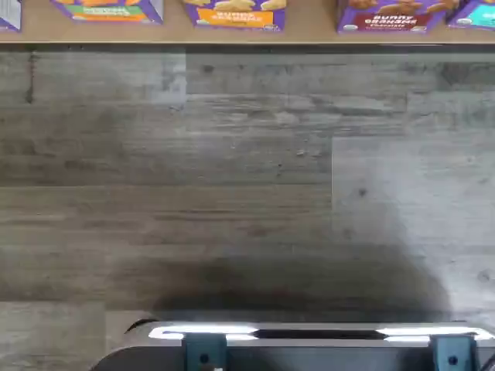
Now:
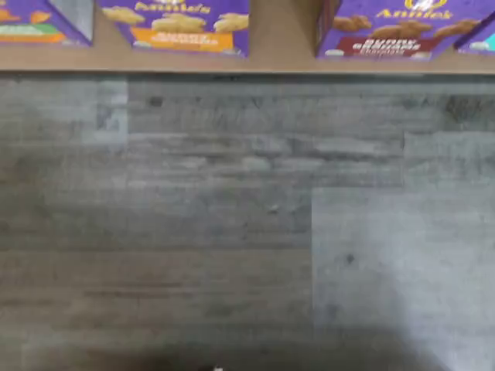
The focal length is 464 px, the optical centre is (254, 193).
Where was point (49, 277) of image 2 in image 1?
[127, 205]
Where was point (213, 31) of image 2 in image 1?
[259, 10]
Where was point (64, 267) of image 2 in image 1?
[138, 198]
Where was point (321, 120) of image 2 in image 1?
[339, 82]
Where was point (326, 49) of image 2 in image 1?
[344, 24]
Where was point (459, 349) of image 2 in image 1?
[448, 265]
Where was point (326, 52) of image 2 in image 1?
[344, 27]
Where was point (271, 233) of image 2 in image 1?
[299, 173]
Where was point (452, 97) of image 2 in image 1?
[445, 64]
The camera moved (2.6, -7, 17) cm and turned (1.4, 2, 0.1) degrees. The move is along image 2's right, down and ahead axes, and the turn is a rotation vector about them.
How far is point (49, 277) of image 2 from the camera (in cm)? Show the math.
Same point in image 1: (127, 205)
Lens distortion: small
Without the rotation = (127, 205) rotated by (-1.4, -2, -0.1) degrees = (109, 217)
Disparity in x = 109 − 49 = 60 px
Pixels from centre = 109 − 254 = -145 px
Depth = (focal length × move right − pixels from centre × move ahead) / disparity = (464 × 2.6 − (-145) × 17) / 60 = (1206.4 − (-2465)) / 60 = 3671.4 / 60 = 61.2 cm
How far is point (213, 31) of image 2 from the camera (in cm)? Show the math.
Same point in image 1: (259, 10)
Lens distortion: small
Without the rotation = (259, 10) rotated by (-1.4, -2, -0.1) degrees = (243, 23)
Disparity in x = 243 − 213 = 30 px
Pixels from centre = 243 − 254 = -11 px
Depth = (focal length × move right − pixels from centre × move ahead) / disparity = (464 × 2.6 − (-11) × 17) / 30 = (1206.4 − (-187)) / 30 = 1393.4 / 30 = 46.4 cm
